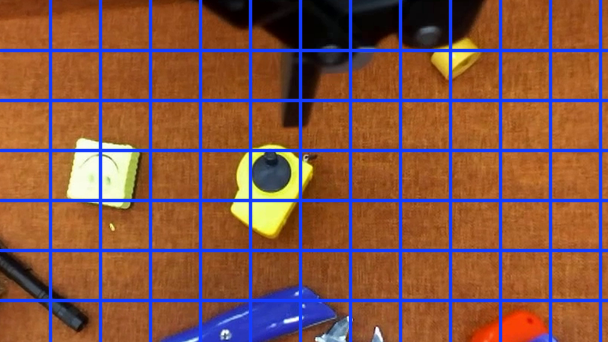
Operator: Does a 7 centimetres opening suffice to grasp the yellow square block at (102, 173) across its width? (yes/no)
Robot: yes
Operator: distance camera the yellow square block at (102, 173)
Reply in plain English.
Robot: It's about 44.6 centimetres away.
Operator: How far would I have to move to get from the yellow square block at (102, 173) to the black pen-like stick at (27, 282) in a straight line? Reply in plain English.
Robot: approx 11.1 centimetres
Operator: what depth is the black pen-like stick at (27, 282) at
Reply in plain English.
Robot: Estimated at 45.6 centimetres.
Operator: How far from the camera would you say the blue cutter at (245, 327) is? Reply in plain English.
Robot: It's about 40.8 centimetres away.
